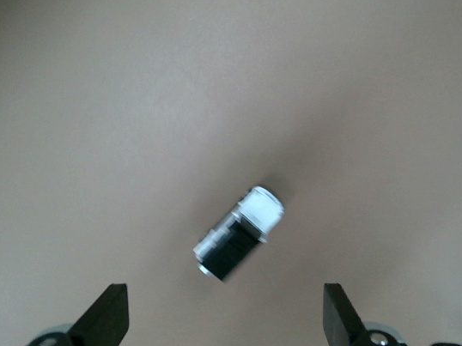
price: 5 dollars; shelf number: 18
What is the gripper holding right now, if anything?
Nothing, it looks empty
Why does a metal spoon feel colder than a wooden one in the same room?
Metal conducts heat away from your hand faster than wood does.
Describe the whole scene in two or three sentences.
A small, slightly blurry object with a white end and a dark body lies at an angle on a plain beige-grey surface. Two black gripper fingers reach in from the bottom corners of the picture. The rest of the surface is bare apart from soft shadows.
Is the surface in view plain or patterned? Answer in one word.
Plain
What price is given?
5 dollars
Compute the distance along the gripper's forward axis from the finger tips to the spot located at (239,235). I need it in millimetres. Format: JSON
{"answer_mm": 243}
